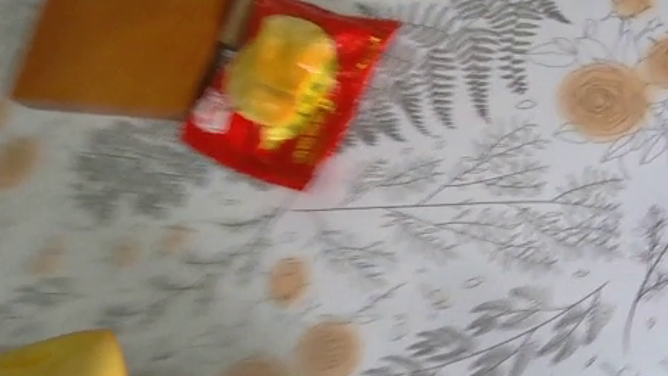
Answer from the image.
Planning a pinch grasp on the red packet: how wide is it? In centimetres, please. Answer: 7.0
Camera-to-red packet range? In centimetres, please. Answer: 28.6
